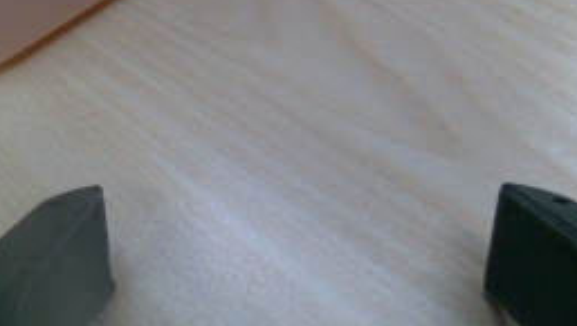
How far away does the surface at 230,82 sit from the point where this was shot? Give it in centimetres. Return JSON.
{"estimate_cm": 13.0}

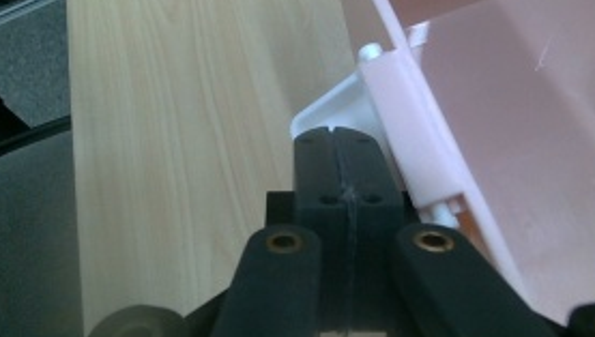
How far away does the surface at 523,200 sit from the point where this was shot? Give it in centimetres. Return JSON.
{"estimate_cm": 20.0}

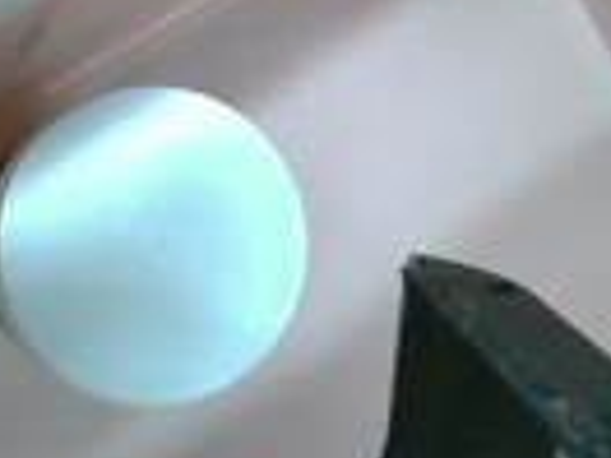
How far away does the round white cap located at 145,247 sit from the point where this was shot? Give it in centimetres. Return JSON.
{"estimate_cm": 12.2}

